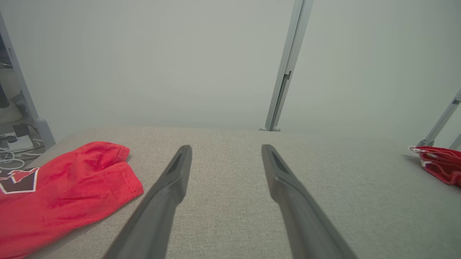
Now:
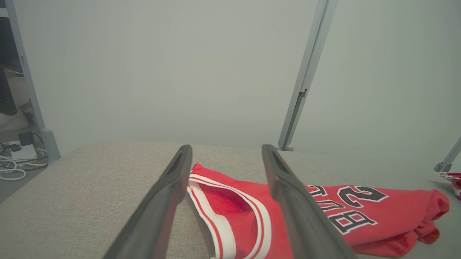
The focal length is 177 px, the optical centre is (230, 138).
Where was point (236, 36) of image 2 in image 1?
[219, 19]
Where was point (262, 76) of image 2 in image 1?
[246, 58]
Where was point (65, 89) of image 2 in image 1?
[54, 79]
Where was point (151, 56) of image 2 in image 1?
[136, 42]
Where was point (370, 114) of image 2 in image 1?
[354, 93]
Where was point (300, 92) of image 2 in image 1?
[285, 75]
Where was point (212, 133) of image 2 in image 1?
[201, 116]
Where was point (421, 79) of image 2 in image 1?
[404, 58]
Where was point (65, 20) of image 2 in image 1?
[48, 9]
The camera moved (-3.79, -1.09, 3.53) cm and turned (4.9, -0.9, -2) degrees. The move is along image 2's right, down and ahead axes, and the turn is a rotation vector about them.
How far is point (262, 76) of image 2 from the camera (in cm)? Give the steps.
Match in image 1: (246, 58)
Lens distortion: small
Corrected for the turn = (246, 58) rotated by (-4.9, 0.9, 2) degrees = (251, 76)
Disparity in x = 251 - 262 = -11 px
Pixels from centre = 251 - 230 = 21 px
Depth = (focal length * move right - pixels from centre * move ahead) / disparity = (177 * (-3.79) - 21 * 3.53) / (-11) = (-670.83 - 74.13) / (-11) = -744.96 / (-11) = 67.7 cm
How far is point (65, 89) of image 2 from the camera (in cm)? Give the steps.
Match in image 1: (54, 79)
Lens distortion: too large to triangulate
Depth by eye ~ 61.6 cm
